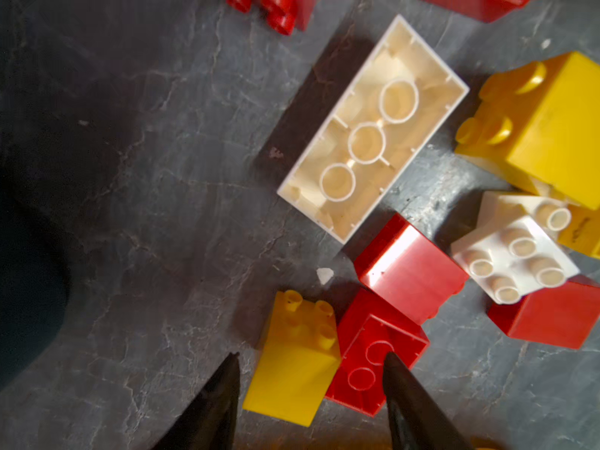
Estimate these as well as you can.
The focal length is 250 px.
(1) Please tell me the depth of the yellow brick at (293, 374) as seen from the camera. Answer in centimeters. Number only.
Solution: 11
(2) Camera distance of pixel (142, 19)? Answer in centimeters. Number only.
Solution: 10
(3) Guess how far pixel (450, 83) is from the lens. Answer in centimeters. Number only.
Solution: 8
(4) Can you tell how far the red brick at (363, 351) is from the camera? Answer in centimeters. Number only.
Solution: 12
